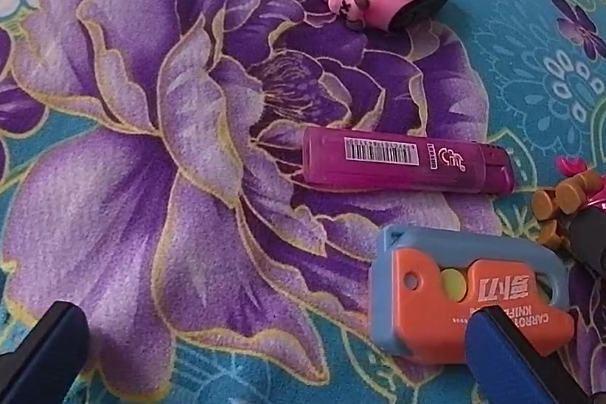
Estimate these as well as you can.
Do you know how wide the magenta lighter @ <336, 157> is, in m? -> 0.018m
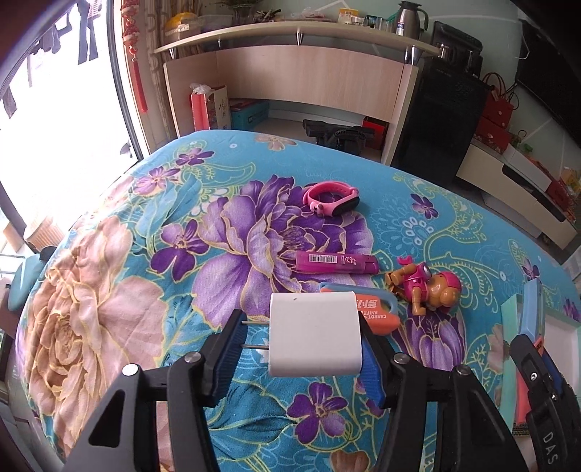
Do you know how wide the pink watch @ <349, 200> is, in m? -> 0.068m
